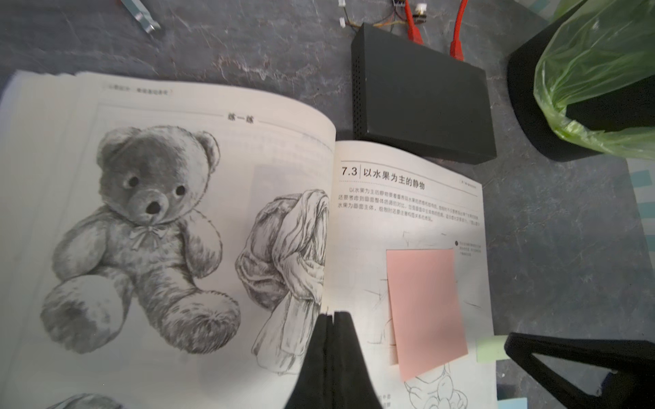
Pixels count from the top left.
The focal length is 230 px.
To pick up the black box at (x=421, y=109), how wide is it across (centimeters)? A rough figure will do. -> 11 cm.
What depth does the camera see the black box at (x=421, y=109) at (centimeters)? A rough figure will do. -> 22 cm.
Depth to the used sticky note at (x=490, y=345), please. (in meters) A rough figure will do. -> 0.22 m.
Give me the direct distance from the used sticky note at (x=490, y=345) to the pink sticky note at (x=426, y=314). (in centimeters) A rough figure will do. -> 8 cm.
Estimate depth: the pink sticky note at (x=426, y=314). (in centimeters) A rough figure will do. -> 19 cm.
